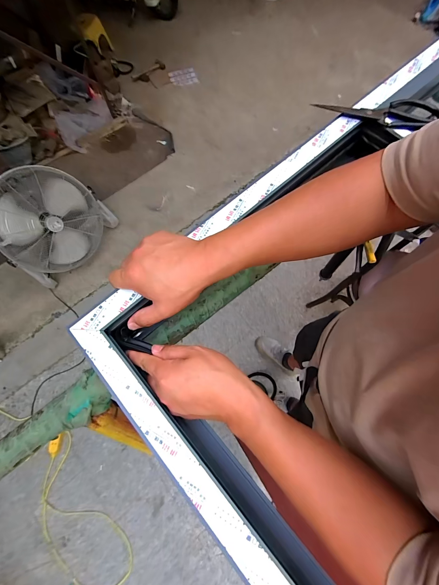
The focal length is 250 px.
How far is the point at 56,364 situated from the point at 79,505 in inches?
30.02

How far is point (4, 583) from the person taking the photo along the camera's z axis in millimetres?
1111

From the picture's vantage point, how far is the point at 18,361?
1.46 meters

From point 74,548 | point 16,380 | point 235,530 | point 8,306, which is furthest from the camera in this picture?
point 8,306

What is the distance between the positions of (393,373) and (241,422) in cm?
17.2

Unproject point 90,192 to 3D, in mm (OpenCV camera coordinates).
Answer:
(-782, -600, 1511)

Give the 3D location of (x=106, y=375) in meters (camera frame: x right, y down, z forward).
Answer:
(-0.150, 0.110, 0.319)

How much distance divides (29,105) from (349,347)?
9.090 ft

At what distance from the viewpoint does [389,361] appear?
0.28 metres

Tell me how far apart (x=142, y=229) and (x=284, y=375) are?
135.7 cm

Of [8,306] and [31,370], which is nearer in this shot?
[31,370]

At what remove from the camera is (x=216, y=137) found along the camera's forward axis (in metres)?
2.10

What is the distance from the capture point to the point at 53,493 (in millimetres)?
1223

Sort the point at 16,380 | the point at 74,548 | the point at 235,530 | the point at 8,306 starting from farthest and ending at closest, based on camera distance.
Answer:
the point at 8,306 → the point at 16,380 → the point at 74,548 → the point at 235,530

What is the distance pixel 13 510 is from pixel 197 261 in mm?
1740

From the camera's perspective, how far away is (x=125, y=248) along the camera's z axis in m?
1.73

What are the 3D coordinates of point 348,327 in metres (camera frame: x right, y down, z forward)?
(0.187, 0.053, 0.365)

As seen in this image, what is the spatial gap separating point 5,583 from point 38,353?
1095mm

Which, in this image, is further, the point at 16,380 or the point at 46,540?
the point at 16,380

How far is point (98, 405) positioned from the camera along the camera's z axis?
395 millimetres

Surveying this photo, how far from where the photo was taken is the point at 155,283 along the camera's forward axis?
32.2 cm

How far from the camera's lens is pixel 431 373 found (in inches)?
8.44
